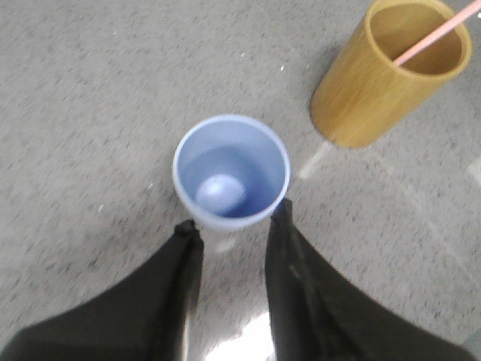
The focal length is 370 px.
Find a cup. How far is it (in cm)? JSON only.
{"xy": [231, 167], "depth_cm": 33.0}
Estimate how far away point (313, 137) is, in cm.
38.0
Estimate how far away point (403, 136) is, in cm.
39.3
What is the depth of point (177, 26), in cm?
40.6
